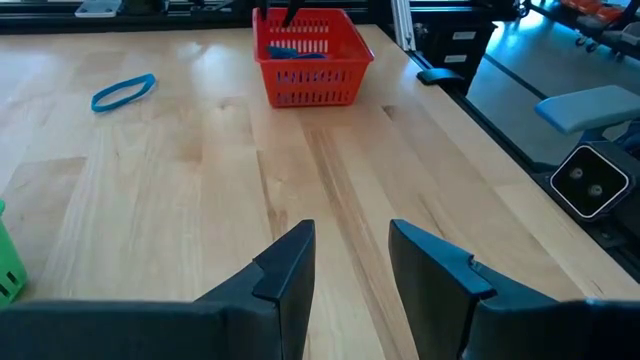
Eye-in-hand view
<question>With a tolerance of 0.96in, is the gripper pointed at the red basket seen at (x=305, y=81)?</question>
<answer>no</answer>
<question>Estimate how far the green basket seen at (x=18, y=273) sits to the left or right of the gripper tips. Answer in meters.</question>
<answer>left 0.181m</answer>
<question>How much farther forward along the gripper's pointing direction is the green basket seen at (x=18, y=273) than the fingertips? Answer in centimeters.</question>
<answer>approximately 5.5cm</answer>
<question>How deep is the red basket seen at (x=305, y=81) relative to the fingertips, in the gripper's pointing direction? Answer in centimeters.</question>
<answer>approximately 23.4cm</answer>
